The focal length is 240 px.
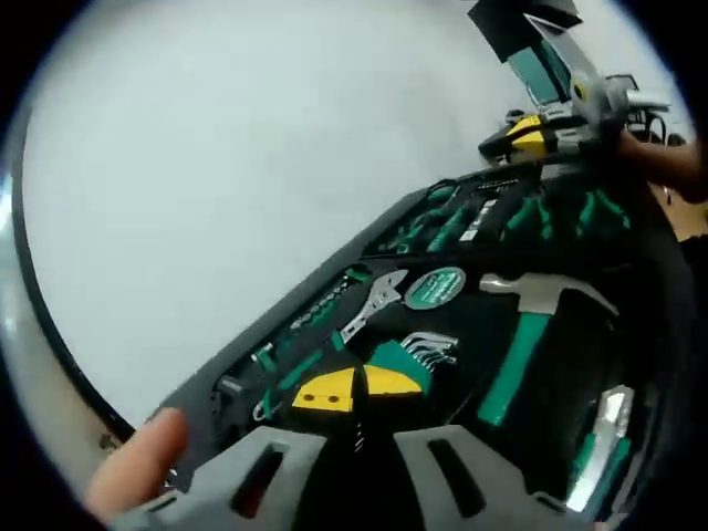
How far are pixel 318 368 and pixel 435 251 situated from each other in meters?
0.17

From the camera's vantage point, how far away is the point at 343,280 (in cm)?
32.3

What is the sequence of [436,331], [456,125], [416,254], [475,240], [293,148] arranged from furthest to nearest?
[456,125], [293,148], [416,254], [475,240], [436,331]

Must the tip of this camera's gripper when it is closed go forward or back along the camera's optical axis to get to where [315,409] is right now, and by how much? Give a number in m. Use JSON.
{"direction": "back", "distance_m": 0.054}

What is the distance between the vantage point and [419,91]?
817 millimetres

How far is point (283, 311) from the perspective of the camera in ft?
1.38

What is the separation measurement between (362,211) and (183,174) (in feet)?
1.70

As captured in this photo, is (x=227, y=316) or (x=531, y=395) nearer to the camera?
(x=531, y=395)

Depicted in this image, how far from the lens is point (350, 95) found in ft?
2.12

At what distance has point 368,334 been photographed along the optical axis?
7.11 inches

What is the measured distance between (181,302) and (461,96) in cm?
156.6

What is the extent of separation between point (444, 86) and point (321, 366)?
135.5 cm

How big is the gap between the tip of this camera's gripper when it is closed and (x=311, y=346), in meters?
0.10

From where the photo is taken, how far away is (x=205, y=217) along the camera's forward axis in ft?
1.52

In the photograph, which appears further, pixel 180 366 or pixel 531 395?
pixel 180 366

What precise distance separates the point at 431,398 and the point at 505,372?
3.9 centimetres

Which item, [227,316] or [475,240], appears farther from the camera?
[227,316]

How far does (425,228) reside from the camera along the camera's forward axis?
32.3cm

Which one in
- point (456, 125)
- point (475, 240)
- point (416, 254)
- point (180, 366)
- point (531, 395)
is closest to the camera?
point (531, 395)

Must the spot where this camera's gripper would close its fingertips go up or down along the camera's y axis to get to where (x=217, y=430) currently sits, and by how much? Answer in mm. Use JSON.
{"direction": "down", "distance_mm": 108}

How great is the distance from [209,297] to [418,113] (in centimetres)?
99.2

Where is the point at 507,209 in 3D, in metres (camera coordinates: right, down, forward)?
(0.175, -0.066, 0.229)

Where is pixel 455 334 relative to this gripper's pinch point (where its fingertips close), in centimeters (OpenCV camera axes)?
(6.2, -0.8, 0.7)

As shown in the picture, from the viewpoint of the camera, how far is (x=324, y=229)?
2.055 ft

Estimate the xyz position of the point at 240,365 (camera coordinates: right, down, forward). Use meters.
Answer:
(-0.153, 0.130, 0.257)

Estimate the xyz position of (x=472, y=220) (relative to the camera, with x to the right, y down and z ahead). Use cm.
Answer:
(13.9, -5.5, 25.8)

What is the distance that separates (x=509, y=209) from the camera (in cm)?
22.6
